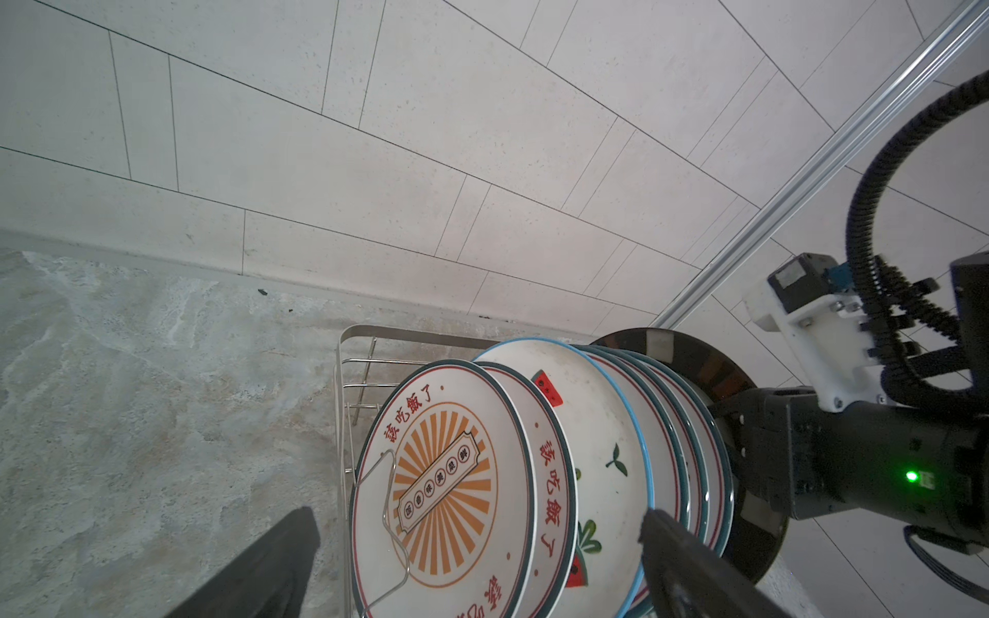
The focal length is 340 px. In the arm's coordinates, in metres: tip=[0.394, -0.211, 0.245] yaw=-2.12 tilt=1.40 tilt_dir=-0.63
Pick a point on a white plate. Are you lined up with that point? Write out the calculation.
White plate: pixel (547, 441)
Going straight down, the gripper lands: below the image
Offset right in the image ≈ 0.082 m
Offset up in the image ≈ 0.092 m
Image right, in the arm's axes = (cos(yaw), sin(yaw)) = (cos(-2.12), sin(-2.12)) = (-0.522, -0.853)
Image up, in the arm's axes = (-sin(yaw), cos(yaw)) = (0.853, -0.522)
Move = offset right × image right + offset up × image up = 0.082 × (-0.522, -0.853) + 0.092 × (0.853, -0.522) = (0.036, -0.118) m
Goal = tip + move = (0.394, -0.211) + (0.036, -0.118) = (0.430, -0.329) m
Length of the move = √(0.036² + (-0.118)²) = 0.123 m
Lined up (within 0.02 m)? 0.123 ≥ 0.02, so no
